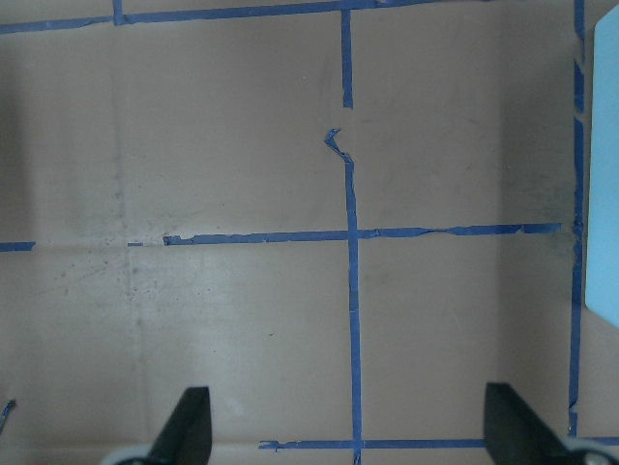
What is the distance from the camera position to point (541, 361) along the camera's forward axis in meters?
0.490

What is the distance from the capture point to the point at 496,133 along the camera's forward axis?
1.537 feet

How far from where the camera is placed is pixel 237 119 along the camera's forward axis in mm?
481

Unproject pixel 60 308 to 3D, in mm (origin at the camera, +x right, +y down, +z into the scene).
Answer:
(-293, 91, 513)

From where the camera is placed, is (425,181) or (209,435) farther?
(425,181)

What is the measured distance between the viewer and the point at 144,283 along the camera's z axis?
0.505 m

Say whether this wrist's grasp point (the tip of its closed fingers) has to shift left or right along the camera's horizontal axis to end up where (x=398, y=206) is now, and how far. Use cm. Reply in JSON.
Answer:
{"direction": "right", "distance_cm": 7.9}

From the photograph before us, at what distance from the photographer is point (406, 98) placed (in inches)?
18.50

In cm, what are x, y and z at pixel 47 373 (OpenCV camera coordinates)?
(-31.4, 16.9, 52.2)

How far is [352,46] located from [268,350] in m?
0.342

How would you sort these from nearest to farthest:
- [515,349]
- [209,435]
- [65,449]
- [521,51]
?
[209,435] < [521,51] < [515,349] < [65,449]

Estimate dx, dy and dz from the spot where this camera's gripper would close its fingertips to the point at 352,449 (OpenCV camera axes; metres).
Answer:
(0.032, 0.192, 0.352)

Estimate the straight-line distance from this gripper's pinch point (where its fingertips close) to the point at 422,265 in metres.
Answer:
0.344

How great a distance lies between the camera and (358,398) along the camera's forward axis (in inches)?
19.89

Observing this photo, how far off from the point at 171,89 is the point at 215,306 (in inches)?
9.52

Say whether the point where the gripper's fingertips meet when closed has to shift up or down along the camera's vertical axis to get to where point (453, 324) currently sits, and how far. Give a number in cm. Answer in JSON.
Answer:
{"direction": "down", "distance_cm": 4.4}

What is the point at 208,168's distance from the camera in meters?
0.488

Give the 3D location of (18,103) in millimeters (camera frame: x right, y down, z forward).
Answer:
(-327, -139, 491)

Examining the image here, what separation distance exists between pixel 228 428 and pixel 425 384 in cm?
23.1

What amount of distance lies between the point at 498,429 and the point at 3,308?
22.32 inches

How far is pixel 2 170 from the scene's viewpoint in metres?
0.500

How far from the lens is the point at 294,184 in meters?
0.485

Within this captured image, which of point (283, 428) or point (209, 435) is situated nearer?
point (209, 435)

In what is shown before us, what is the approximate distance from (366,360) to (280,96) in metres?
0.304

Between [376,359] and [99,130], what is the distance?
15.66 inches

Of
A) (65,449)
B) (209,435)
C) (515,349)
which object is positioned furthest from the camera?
(65,449)

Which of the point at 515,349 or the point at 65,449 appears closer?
the point at 515,349
